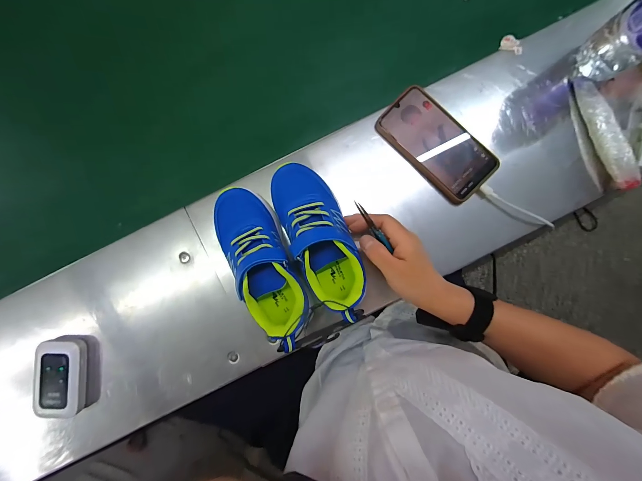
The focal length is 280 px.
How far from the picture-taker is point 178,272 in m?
0.380

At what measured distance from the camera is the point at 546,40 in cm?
37.7

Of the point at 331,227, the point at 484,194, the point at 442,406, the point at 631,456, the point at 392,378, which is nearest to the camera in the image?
the point at 631,456

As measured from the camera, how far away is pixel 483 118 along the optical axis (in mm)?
382

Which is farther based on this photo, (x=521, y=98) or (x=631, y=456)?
(x=521, y=98)

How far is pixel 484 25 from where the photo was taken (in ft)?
1.315

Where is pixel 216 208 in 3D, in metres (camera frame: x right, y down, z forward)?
(-0.128, -0.040, 0.341)

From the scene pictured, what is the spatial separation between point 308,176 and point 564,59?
15.45 inches

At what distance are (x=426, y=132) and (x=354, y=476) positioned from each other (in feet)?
1.231

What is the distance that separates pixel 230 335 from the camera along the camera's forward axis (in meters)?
0.379

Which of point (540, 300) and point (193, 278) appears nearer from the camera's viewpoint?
point (193, 278)

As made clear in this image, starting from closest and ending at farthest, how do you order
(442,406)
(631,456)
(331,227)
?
1. (631,456)
2. (442,406)
3. (331,227)

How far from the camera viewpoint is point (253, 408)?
460mm

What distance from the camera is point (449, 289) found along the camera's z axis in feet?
1.008

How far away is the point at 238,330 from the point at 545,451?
12.83 inches

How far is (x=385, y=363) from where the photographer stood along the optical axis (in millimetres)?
280

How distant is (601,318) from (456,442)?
1.245m

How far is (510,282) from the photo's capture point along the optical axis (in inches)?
40.64

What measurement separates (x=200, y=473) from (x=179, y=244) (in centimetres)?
62.7

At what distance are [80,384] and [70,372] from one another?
0.022 meters

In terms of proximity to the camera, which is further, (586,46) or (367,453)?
(586,46)

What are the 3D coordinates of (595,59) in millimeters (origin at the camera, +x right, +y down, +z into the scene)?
(355, -235, 360)

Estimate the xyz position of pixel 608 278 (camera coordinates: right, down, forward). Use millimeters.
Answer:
(1041, 136, 1006)
